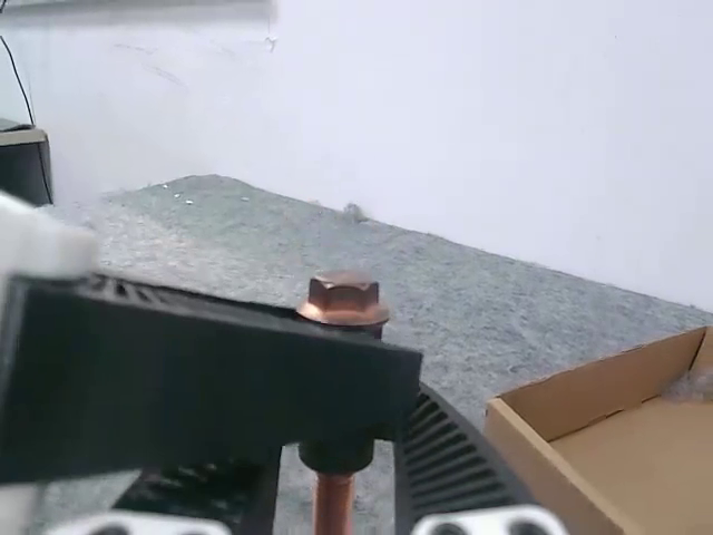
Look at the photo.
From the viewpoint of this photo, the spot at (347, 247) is 521 millimetres away.
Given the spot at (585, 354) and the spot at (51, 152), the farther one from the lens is the spot at (51, 152).
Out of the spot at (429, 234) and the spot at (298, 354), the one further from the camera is the spot at (429, 234).
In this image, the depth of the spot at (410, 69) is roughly 518 millimetres.
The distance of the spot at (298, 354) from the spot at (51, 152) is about 1307 millimetres.
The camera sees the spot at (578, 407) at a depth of 277 millimetres.
